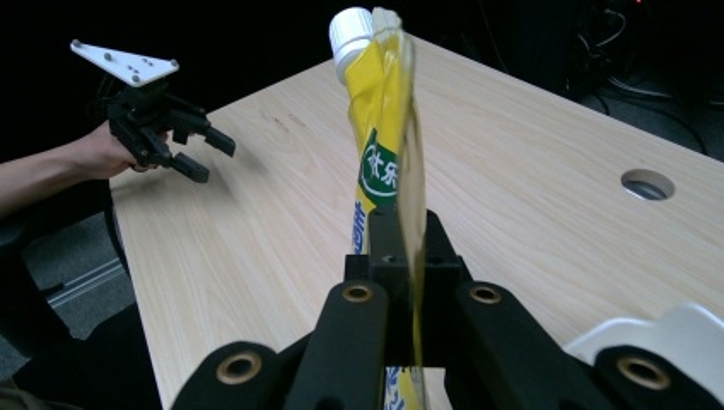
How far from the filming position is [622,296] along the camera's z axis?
318 millimetres

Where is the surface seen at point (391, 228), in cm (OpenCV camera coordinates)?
(0.8, 0.6, 9.5)

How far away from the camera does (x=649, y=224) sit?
0.361 meters

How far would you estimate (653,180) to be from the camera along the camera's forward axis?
40.7cm

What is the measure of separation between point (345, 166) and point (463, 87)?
235mm

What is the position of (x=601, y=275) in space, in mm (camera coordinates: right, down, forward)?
(219, 63, 334)

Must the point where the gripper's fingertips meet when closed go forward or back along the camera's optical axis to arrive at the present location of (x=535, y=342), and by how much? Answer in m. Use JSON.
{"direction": "back", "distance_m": 0.055}

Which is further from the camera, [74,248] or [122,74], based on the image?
[74,248]

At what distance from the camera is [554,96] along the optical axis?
52.3 centimetres

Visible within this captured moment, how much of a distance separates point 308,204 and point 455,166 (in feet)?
0.613

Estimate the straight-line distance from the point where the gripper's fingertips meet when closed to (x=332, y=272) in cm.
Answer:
27.9

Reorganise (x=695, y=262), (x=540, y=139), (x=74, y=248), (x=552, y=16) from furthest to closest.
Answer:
(x=74, y=248)
(x=552, y=16)
(x=540, y=139)
(x=695, y=262)

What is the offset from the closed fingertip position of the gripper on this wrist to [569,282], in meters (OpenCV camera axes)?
(0.180, 0.061, 0.221)

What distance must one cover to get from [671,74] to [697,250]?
57.76 inches

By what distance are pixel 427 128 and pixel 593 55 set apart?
1307mm

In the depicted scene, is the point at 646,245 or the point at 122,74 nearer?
the point at 646,245

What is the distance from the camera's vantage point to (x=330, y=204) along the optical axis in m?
0.450

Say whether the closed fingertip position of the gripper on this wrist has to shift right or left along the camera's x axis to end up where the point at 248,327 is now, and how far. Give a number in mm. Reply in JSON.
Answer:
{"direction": "left", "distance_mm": 117}

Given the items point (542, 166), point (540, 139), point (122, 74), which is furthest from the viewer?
point (540, 139)

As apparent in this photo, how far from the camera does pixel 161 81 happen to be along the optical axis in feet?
1.396

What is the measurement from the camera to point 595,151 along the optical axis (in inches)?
17.30

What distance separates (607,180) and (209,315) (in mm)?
449

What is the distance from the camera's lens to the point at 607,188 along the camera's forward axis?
0.399 metres

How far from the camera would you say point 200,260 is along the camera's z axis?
0.423 meters

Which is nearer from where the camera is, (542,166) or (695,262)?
(695,262)

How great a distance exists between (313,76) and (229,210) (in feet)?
1.083

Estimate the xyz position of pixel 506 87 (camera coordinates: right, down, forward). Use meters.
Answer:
(0.220, -0.178, 0.556)
